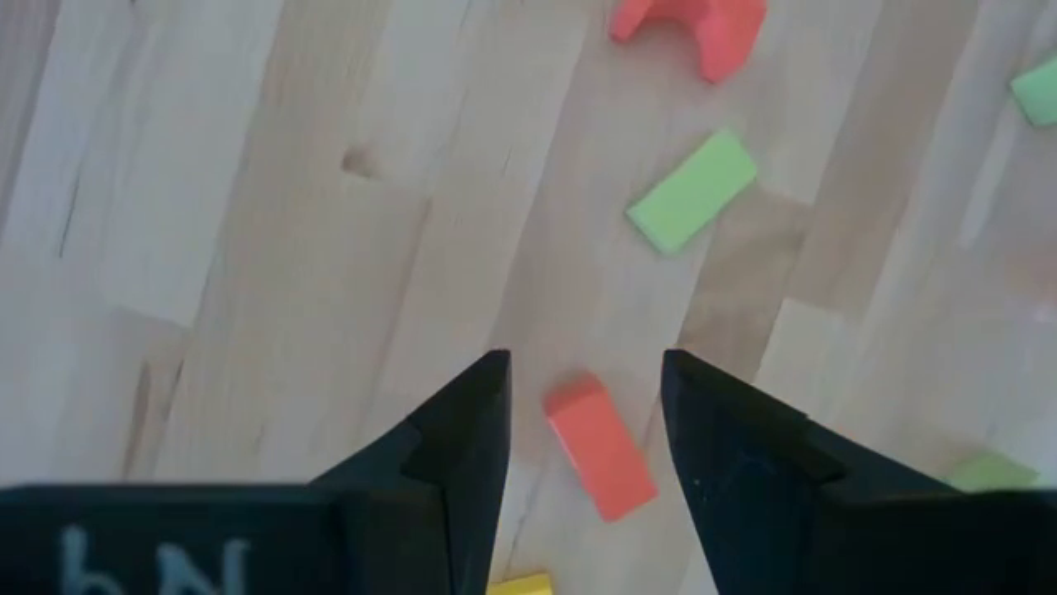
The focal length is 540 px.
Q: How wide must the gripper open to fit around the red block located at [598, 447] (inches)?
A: 1.2 in.
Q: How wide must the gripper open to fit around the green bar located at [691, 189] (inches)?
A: 1.2 in.
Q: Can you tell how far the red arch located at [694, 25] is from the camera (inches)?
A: 10.1 in.
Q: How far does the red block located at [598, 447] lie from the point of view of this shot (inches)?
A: 9.9 in.
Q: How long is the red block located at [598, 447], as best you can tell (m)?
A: 0.070 m.
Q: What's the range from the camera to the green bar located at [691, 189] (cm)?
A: 26.1 cm.
